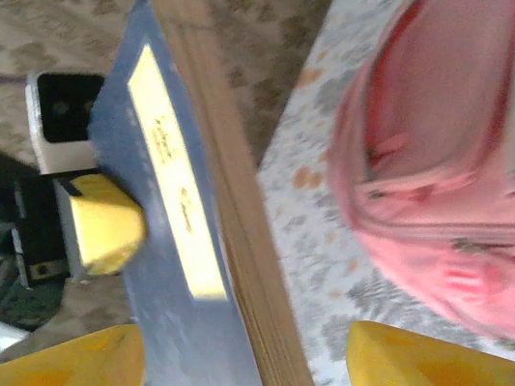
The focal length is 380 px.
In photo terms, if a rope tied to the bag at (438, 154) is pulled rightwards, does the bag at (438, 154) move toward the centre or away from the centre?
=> Away from the centre
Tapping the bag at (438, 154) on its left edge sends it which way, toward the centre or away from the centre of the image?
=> Away from the centre
